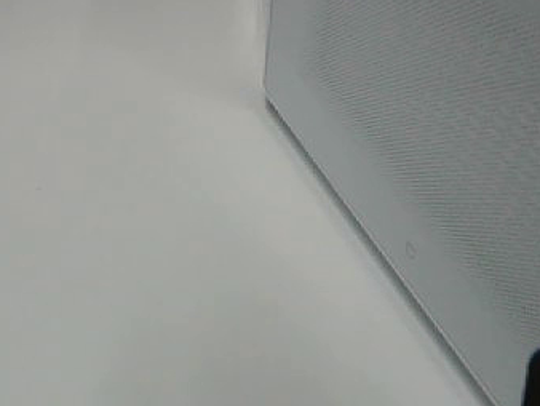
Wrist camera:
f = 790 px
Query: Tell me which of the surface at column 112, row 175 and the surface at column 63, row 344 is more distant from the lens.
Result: the surface at column 112, row 175
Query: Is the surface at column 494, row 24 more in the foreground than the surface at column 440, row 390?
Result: yes
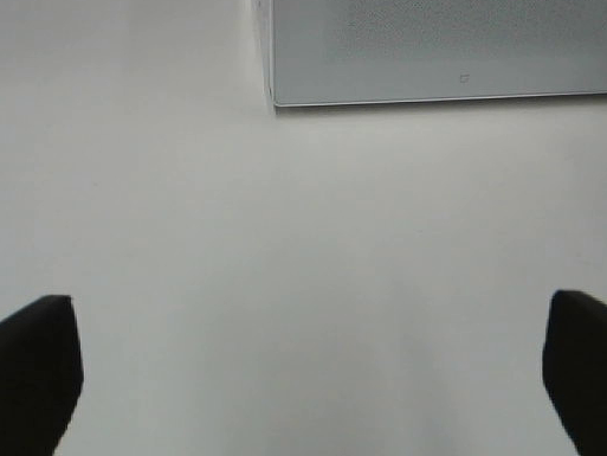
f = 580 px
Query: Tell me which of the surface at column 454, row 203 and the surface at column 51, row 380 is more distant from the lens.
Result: the surface at column 454, row 203
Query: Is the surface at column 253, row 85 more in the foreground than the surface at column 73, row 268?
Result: no
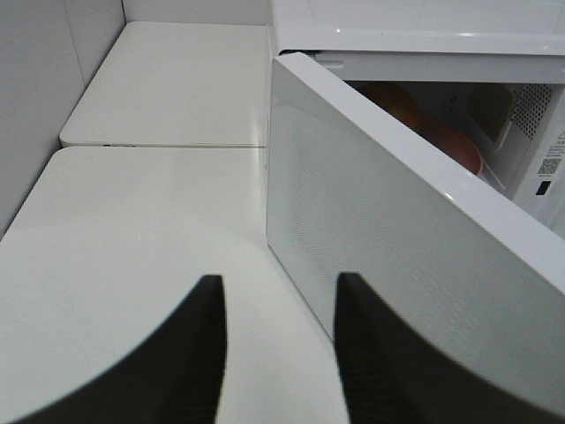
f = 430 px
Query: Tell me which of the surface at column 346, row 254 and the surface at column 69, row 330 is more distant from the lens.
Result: the surface at column 69, row 330
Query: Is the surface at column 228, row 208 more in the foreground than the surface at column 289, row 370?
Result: no
